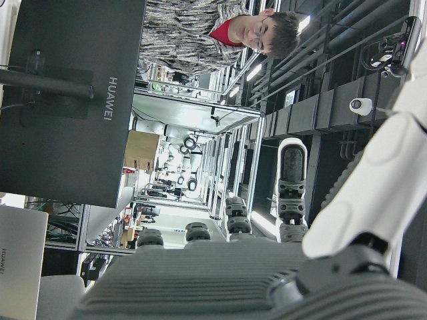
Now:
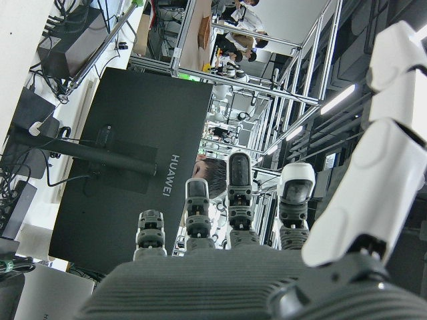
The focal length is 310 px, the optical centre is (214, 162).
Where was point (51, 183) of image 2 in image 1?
out of view
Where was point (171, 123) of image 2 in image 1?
[104, 44]
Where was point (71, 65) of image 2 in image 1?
out of view
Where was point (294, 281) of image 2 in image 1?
on the gripper
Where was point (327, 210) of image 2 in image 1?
on the gripper
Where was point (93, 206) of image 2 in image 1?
[33, 136]
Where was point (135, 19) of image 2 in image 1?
out of view
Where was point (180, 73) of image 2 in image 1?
hidden
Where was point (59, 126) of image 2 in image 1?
out of view
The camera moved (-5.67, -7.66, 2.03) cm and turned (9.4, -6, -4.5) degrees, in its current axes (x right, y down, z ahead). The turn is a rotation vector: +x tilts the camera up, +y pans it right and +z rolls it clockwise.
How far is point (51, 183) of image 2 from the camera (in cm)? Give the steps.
Same point in image 1: out of view, so can't triangulate
Depth ≈ 91.5 cm
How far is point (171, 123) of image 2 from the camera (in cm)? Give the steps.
Same point in image 1: (104, 44)
Lens distortion: small
With the camera's turn undone = (104, 44) rotated by (-9.4, 6, 4.5) degrees = (151, 95)
Disparity in y = 95 − 123 = -28 px
Pixels from centre = 95 − 162 = -67 px
Depth = (focal length × move down − pixels from centre × move ahead) ÷ disparity = (310 × (-7.66) − (-67) × 2.03) ÷ (-28) = (-2374.6 − (-136.01)) ÷ (-28) = -2238.59 ÷ (-28) = 79.9 cm
